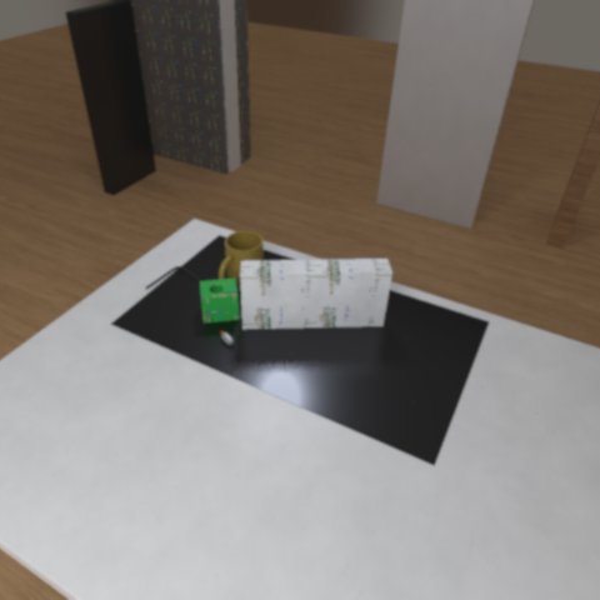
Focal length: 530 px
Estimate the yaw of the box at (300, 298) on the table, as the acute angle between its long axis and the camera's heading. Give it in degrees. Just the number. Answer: 84
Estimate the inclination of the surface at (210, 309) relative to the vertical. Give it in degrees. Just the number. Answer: 0
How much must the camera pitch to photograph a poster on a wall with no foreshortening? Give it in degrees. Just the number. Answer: 39
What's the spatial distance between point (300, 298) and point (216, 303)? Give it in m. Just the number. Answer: 0.14
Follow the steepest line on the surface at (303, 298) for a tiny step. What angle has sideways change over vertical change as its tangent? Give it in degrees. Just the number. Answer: 0
